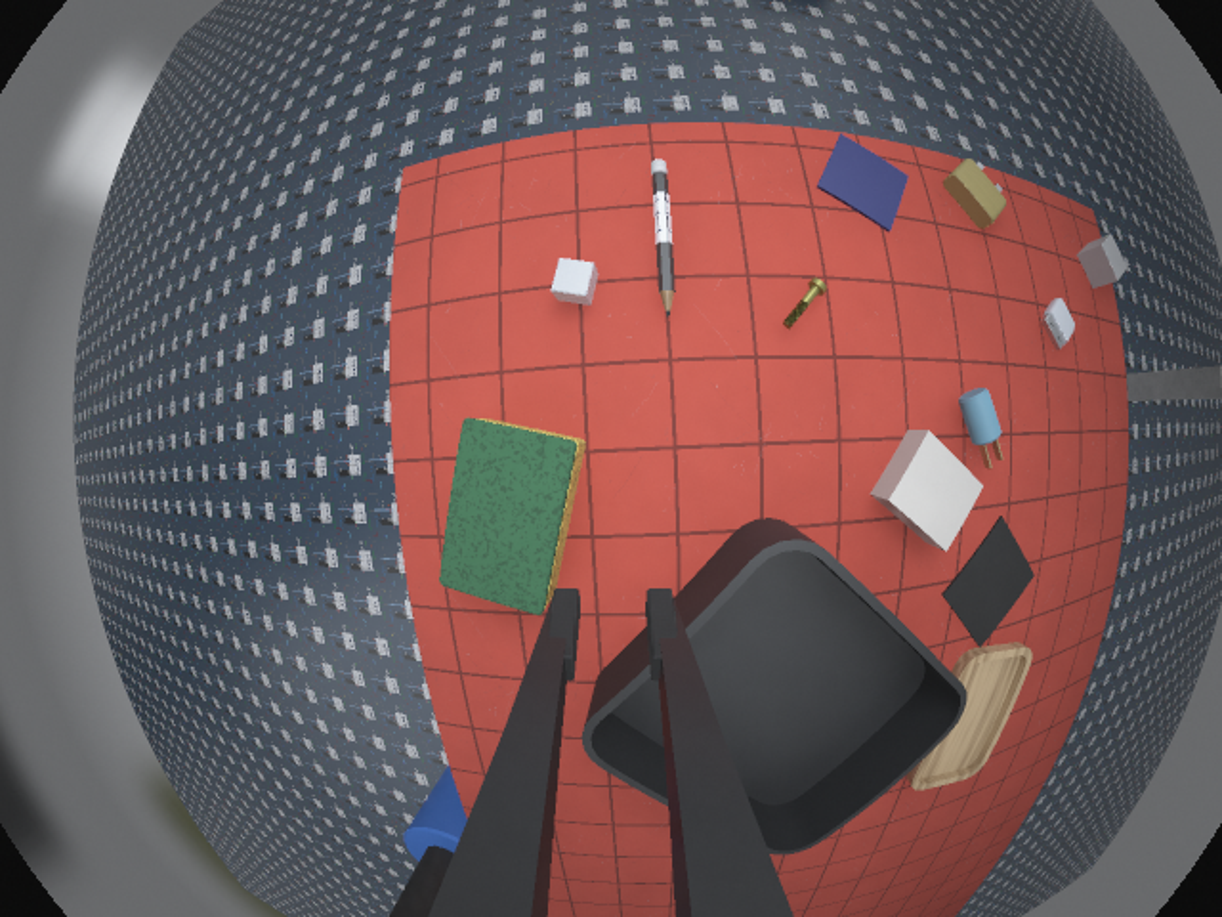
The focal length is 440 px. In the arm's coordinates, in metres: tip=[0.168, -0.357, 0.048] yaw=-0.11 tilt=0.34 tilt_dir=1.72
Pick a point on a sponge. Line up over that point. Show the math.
Sponge: at (510, 512)
Where the gripper would land: (629, 532)
Error right in the image ≈ -0.060 m
Error up in the image ≈ 0.016 m
Image right, in the arm's axes = (cos(yaw), sin(yaw)) = (cos(-0.11), sin(-0.11)) = (0.994, -0.110)
Image up, in the arm's axes = (-sin(yaw), cos(yaw)) = (0.110, 0.994)
Move = error right × image right + error up × image up = -0.060 × (0.994, -0.110) + 0.016 × (0.110, 0.994) = (-0.058, 0.023) m
New position = tip + move = (0.168, -0.357) + (-0.058, 0.023) = (0.110, -0.334) m
Length of the move = √((-0.058)² + 0.023²) = 0.062 m
Lined up before the move (within 0.02 m)? 0.062 ≥ 0.02, so no
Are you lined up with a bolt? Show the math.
Bolt: at (806, 300)
Where the gripper would land: (629, 532)
Error right in the image ≈ 0.103 m
Error up in the image ≈ 0.135 m
Image right, in the arm's axes = (cos(yaw), sin(yaw)) = (cos(-0.11), sin(-0.11)) = (0.994, -0.110)
Image up, in the arm's axes = (-sin(yaw), cos(yaw)) = (0.110, 0.994)
Move = error right × image right + error up × image up = 0.103 × (0.994, -0.110) + 0.135 × (0.110, 0.994) = (0.117, 0.123) m
New position = tip + move = (0.168, -0.357) + (0.117, 0.123) = (0.285, -0.234) m
Length of the move = √(0.117² + 0.123²) = 0.170 m
Lined up (within 0.02 m)? 0.170 ≥ 0.02, so no
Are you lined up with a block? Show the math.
Block: at (927, 488)
Where the gripper would land: (629, 532)
Error right in the image ≈ 0.175 m
Error up in the image ≈ 0.028 m
Image right, in the arm's axes = (cos(yaw), sin(yaw)) = (cos(-0.11), sin(-0.11)) = (0.994, -0.110)
Image up, in the arm's axes = (-sin(yaw), cos(yaw)) = (0.110, 0.994)
Move = error right × image right + error up × image up = 0.175 × (0.994, -0.110) + 0.028 × (0.110, 0.994) = (0.177, 0.009) m
New position = tip + move = (0.168, -0.357) + (0.177, 0.009) = (0.345, -0.348) m
Length of the move = √(0.177² + 0.009²) = 0.177 m
Lined up (within 0.02 m)? 0.177 ≥ 0.02, so no
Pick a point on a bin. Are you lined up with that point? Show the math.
Bin: at (785, 688)
Where the gripper would land: (629, 532)
Error right in the image ≈ 0.104 m
Error up in the image ≈ -0.107 m
Image right, in the arm's axes = (cos(yaw), sin(yaw)) = (cos(-0.11), sin(-0.11)) = (0.994, -0.110)
Image up, in the arm's axes = (-sin(yaw), cos(yaw)) = (0.110, 0.994)
Move = error right × image right + error up × image up = 0.104 × (0.994, -0.110) + (-0.107) × (0.110, 0.994) = (0.092, -0.118) m
New position = tip + move = (0.168, -0.357) + (0.092, -0.118) = (0.260, -0.475) m
Length of the move = √(0.092² + (-0.118)²) = 0.150 m
Lined up (within 0.02 m)? 0.150 ≥ 0.02, so no
